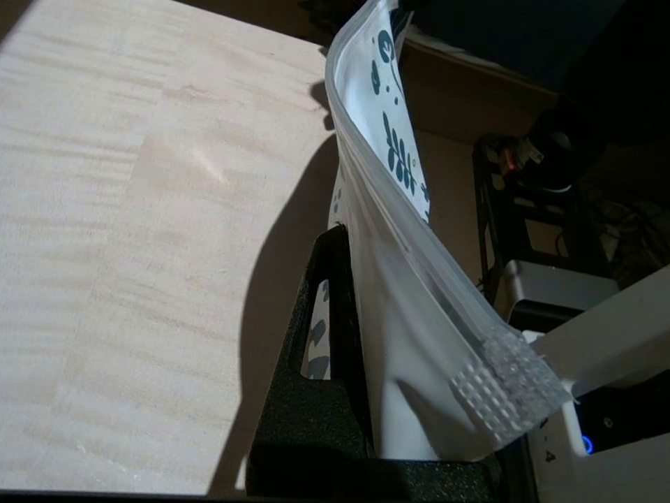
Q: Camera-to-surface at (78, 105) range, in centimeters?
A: 22.0 cm
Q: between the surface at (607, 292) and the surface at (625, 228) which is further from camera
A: the surface at (625, 228)
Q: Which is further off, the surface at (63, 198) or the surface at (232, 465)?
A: the surface at (63, 198)
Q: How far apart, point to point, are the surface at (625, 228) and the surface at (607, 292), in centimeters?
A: 134.2 cm
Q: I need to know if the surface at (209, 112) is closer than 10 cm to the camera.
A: no
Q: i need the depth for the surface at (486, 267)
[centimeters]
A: 55.9 cm
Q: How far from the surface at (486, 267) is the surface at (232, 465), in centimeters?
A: 46.1 cm
